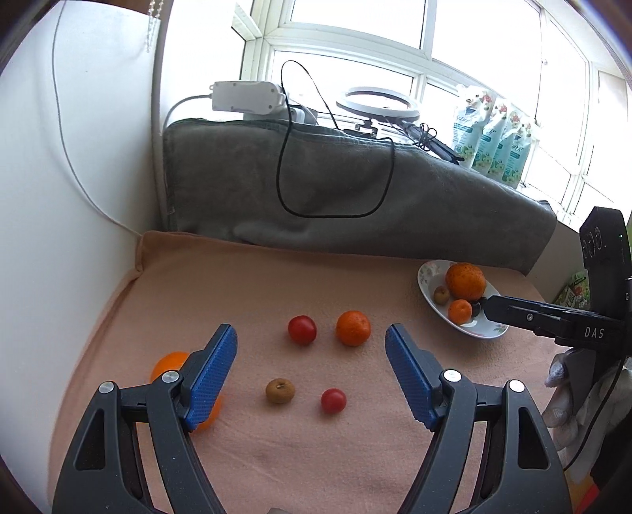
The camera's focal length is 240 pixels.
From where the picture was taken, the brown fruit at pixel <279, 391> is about one hundred ninety-five millimetres away.
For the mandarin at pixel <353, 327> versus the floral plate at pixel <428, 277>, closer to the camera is the mandarin.
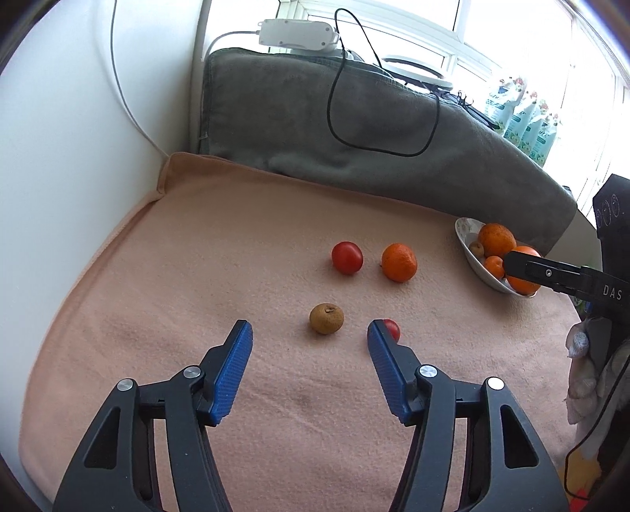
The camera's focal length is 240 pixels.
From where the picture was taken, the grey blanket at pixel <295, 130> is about three hundred four millimetres away.
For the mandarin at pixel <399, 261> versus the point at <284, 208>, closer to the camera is the mandarin at pixel <399, 261>.
